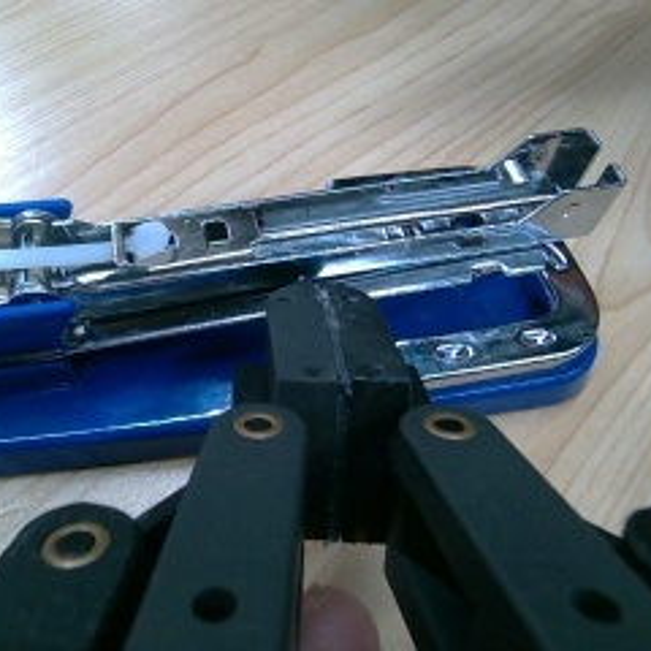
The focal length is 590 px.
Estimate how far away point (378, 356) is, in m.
0.080
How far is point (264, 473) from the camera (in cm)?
6.2
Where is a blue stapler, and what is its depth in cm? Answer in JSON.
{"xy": [82, 324], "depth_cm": 10.6}
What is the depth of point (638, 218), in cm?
15.6
